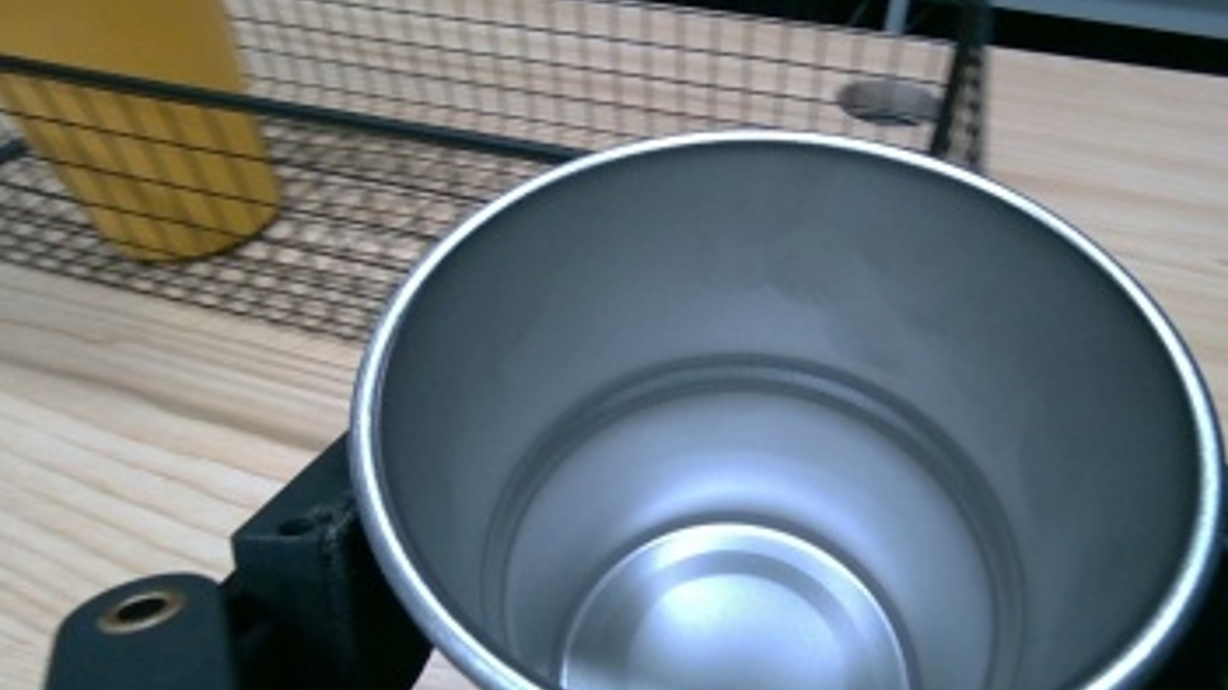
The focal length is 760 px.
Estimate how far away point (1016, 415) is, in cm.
8.9
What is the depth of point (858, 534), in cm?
11.3
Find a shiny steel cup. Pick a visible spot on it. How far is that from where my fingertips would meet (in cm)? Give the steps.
Where the fingertips would meet: pixel (744, 453), depth: about 11.2 cm
Shiny steel cup: pixel (785, 499), depth: about 11.8 cm
Forward = object depth - fingertip depth = 11.8 - 11.2 = 0.6 cm
Right of the fingertips: about 0.7 cm
Down from the fingertips: about 0.7 cm
Straight-line distance = sqrt(forward^2 + right^2 + down^2) = sqrt(0.6^2 + 0.7^2 + 0.7^2) = 1.2 cm
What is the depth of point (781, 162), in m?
0.089
